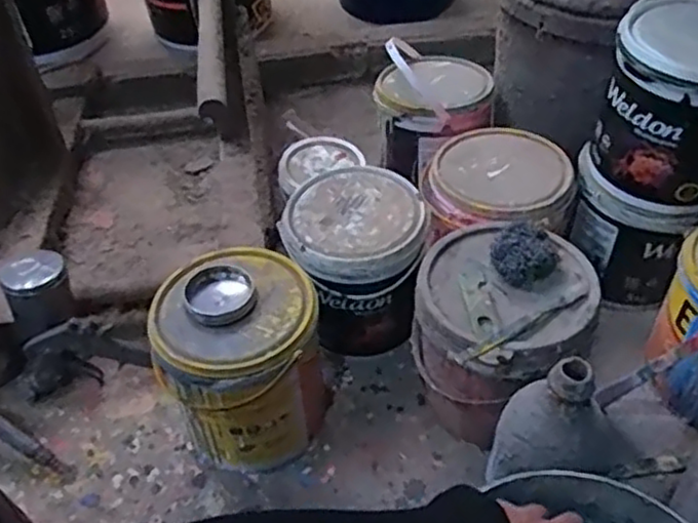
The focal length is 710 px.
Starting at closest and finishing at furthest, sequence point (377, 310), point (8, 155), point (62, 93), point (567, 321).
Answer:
1. point (567, 321)
2. point (377, 310)
3. point (8, 155)
4. point (62, 93)

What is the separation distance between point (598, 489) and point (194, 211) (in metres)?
0.827

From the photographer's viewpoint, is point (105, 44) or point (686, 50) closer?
point (686, 50)

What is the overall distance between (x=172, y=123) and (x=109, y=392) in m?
0.596

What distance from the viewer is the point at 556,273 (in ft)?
2.534

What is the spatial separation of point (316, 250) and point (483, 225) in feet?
0.659

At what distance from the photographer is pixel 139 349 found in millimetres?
922

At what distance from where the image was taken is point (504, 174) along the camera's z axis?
2.977 feet

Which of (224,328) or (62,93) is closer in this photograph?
(224,328)

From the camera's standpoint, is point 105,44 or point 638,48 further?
point 105,44

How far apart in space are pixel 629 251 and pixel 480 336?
33.9 cm

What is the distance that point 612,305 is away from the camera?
1.008 meters

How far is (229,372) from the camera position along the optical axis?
0.719 meters

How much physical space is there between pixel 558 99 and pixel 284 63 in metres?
0.654

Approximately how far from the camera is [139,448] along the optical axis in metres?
0.887

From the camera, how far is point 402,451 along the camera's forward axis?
2.819ft

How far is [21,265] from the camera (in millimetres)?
919

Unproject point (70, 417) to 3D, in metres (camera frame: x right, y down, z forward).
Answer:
(-0.366, 0.204, 0.935)

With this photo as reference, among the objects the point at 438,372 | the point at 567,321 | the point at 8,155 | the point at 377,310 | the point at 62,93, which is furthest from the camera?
the point at 62,93

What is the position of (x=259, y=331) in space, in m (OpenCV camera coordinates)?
(-0.094, 0.073, 0.744)

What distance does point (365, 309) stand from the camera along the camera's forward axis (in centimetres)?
89.1

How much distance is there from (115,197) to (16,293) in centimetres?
39.7

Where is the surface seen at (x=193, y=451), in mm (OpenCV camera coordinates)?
(-191, 232, 877)
